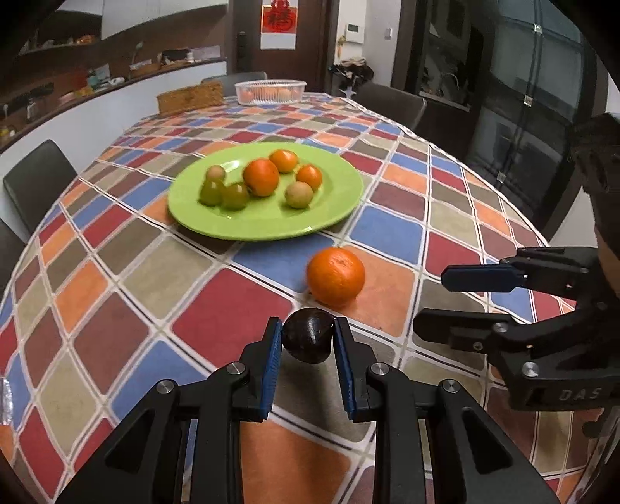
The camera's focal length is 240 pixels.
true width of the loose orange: 3.8cm.
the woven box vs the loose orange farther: The woven box.
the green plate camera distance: 21.7cm.
